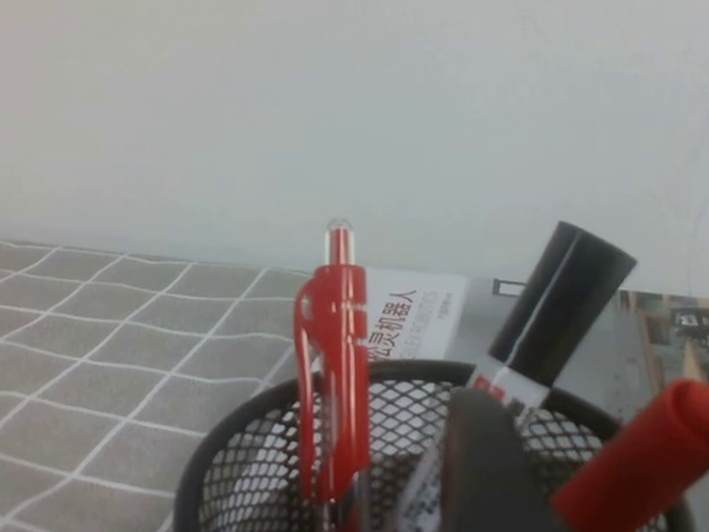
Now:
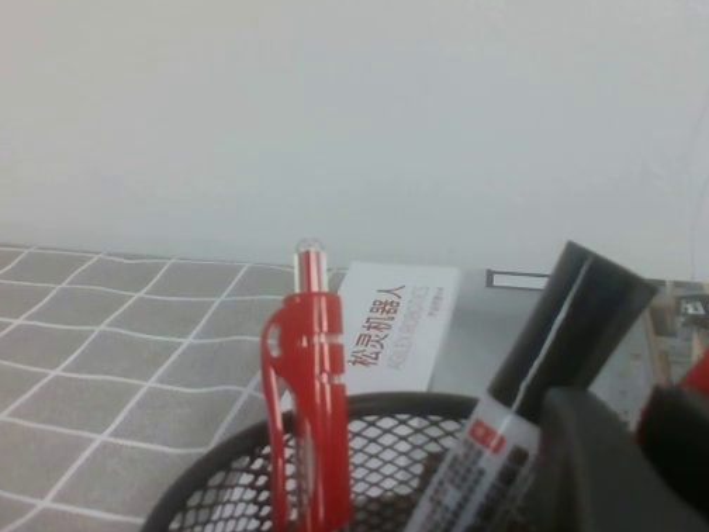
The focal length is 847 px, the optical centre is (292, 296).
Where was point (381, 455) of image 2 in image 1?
[398, 416]
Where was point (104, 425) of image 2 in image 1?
[129, 409]
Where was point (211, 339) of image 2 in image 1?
[230, 336]
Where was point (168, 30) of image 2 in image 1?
[199, 44]
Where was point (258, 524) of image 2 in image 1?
[286, 471]
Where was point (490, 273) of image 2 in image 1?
[496, 282]
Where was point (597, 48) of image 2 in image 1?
[603, 74]
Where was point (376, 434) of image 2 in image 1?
[393, 396]
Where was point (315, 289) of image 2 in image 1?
[343, 262]
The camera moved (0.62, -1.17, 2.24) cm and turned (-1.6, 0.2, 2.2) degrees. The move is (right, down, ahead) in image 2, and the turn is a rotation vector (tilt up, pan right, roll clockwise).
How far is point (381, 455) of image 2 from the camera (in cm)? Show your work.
Same point in image 1: (398, 416)
Lens distortion: small
Corrected for the turn = (398, 416) rotated by (1.6, -0.2, -2.2) degrees = (399, 388)
Disparity in y = 388 - 455 = -67 px
Pixels from centre = 388 - 296 = 92 px
Depth = (focal length * move down - pixels from centre * move ahead) / disparity = (847 * (-1.17) - 92 * 2.24) / (-67) = (-990.99 - 206.08) / (-67) = -1197.07 / (-67) = 17.9 cm
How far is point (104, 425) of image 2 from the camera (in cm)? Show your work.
Same point in image 1: (129, 409)
Lens distortion: small
Corrected for the turn = (129, 409) rotated by (1.6, -0.2, -2.2) degrees = (130, 391)
Disparity in y = 391 - 425 = -34 px
Pixels from centre = 391 - 296 = 95 px
Depth = (focal length * move down - pixels from centre * move ahead) / disparity = (847 * (-1.17) - 95 * 2.24) / (-34) = (-990.99 - 212.8) / (-34) = -1203.79 / (-34) = 35.4 cm
